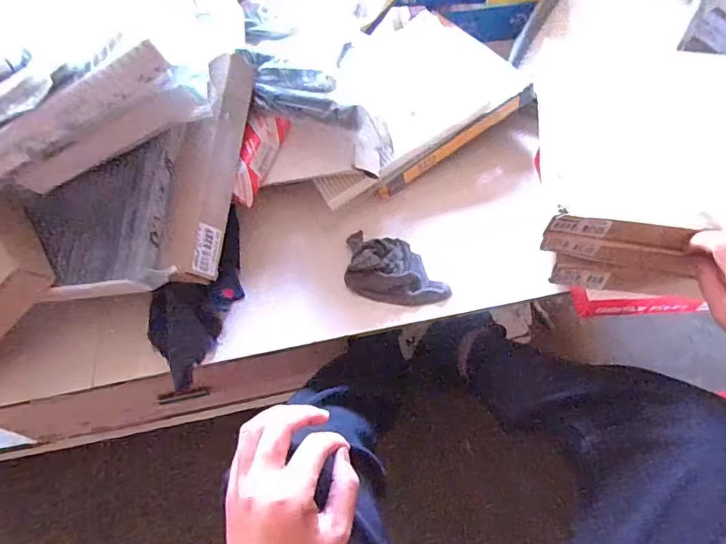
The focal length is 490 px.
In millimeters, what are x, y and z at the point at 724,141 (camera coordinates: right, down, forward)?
(410, -148, 530)

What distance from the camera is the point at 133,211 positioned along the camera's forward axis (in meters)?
0.519

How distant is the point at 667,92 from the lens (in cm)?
59.8

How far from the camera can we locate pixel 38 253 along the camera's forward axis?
53.4 cm

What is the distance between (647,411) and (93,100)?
1.905ft

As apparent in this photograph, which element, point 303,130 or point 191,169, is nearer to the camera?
point 191,169

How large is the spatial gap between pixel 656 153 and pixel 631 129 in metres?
0.051

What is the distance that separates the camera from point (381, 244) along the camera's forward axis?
1.939ft

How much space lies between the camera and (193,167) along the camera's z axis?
1.772ft

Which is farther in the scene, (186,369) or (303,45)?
(303,45)

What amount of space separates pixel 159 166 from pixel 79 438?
0.648 metres

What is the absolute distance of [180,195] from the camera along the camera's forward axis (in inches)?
20.97

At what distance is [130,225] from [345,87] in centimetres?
30.4

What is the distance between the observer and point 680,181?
551 millimetres

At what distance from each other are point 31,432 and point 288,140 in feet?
2.238

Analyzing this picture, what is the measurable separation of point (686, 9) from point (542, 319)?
0.586m

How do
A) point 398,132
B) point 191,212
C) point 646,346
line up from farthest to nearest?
point 646,346 → point 398,132 → point 191,212

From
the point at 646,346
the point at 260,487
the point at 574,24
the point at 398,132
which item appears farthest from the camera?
the point at 646,346

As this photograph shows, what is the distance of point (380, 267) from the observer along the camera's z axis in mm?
566

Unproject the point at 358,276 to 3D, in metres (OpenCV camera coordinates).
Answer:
(-0.004, 0.005, 0.577)

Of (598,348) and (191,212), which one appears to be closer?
(191,212)

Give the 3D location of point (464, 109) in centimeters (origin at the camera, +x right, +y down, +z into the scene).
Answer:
(13.5, -21.5, 63.9)

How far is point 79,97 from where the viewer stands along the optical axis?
42.7cm
